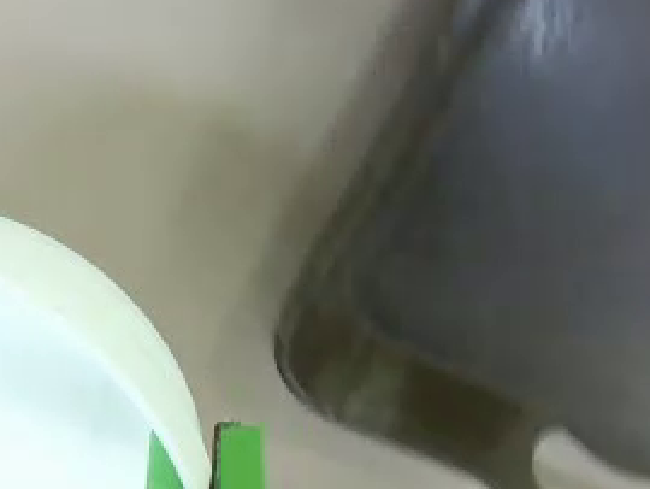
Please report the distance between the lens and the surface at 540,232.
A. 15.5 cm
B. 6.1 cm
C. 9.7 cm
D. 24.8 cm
D

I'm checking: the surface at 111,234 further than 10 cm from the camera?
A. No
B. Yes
B

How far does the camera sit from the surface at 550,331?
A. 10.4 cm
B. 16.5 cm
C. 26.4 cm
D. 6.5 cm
C

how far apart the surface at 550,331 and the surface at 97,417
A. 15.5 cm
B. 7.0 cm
A

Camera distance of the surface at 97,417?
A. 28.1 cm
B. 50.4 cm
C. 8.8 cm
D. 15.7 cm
D

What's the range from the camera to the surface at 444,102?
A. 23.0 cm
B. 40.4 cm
A

